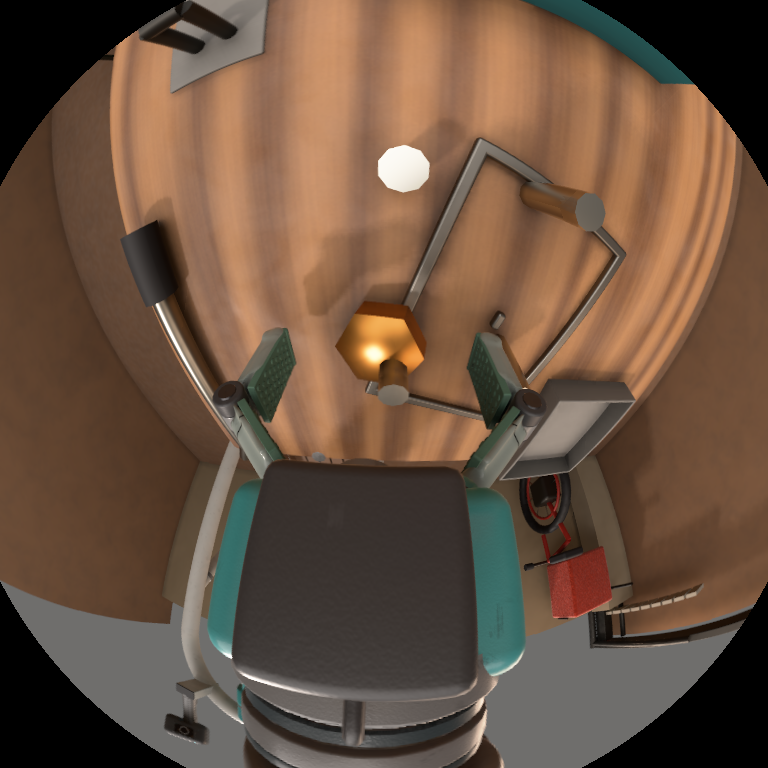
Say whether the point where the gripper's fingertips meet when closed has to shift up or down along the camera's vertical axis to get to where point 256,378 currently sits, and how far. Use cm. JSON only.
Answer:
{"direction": "down", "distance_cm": 1.8}

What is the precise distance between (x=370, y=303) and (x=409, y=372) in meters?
0.045

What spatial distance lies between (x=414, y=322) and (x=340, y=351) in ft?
0.149

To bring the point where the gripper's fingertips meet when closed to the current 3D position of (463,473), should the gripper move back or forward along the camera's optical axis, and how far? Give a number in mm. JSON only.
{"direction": "back", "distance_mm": 55}

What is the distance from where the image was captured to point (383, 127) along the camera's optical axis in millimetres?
78

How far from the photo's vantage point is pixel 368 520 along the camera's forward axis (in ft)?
0.101

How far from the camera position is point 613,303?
131 millimetres

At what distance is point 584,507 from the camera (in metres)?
1.654

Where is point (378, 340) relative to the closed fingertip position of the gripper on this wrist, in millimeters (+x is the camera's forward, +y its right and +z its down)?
(-2, -1, -2)

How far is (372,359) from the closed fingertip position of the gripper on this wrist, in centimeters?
1.1

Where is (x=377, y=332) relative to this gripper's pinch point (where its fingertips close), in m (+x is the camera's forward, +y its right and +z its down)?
(-0.004, -0.002, -0.006)

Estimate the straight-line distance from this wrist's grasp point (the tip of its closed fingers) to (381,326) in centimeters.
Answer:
1.0

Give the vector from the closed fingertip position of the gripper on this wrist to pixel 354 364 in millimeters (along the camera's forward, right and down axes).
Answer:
(12, -15, 9)

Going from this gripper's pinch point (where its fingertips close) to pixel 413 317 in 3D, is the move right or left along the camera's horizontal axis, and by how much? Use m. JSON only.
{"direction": "right", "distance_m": 0.018}

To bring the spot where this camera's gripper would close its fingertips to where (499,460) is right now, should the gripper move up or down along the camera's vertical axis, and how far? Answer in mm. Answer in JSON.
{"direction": "down", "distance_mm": 46}

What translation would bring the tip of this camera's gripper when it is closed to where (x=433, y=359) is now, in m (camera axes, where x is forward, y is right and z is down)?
(0.042, 0.036, 0.003)

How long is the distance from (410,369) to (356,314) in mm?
43

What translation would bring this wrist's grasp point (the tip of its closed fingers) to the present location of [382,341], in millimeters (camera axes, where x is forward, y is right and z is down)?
(-2, 1, -2)

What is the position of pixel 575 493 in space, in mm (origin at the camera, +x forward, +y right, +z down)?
(1826, 1796, 1027)

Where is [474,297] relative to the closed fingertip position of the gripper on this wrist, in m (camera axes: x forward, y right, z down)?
(0.007, 0.055, -0.031)
